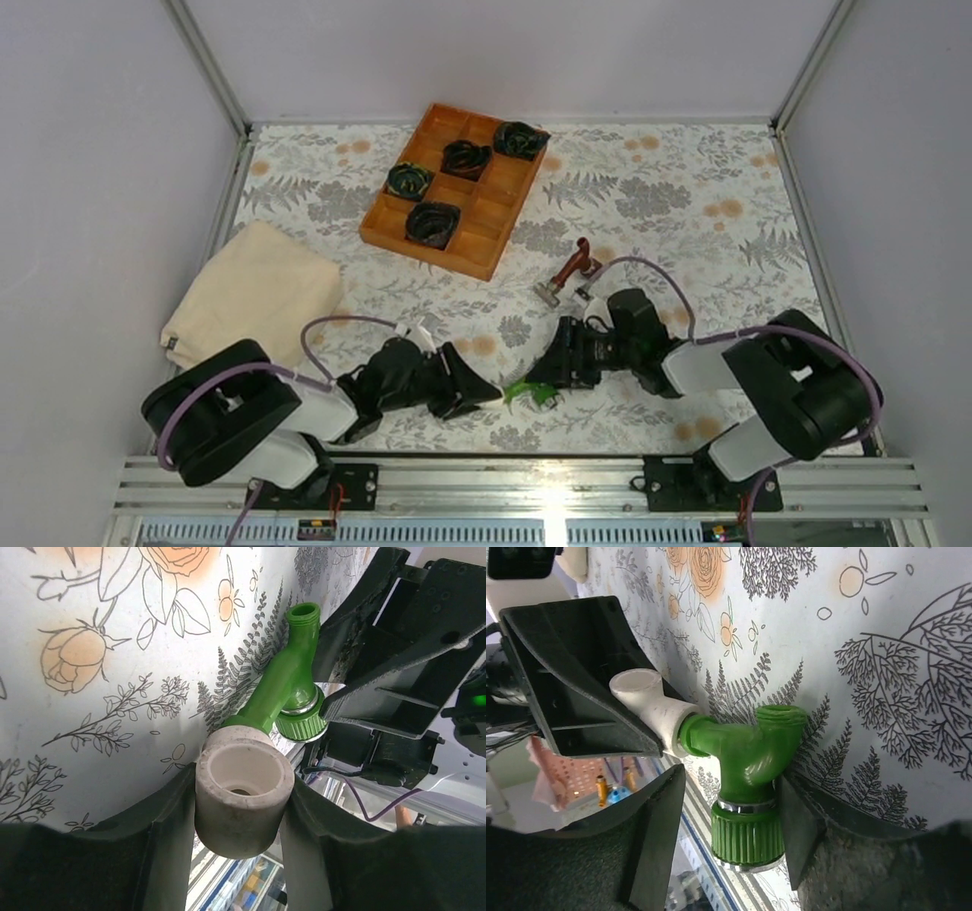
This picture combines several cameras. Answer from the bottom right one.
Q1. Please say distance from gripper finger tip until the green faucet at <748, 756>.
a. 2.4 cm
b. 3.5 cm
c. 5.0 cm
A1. a.

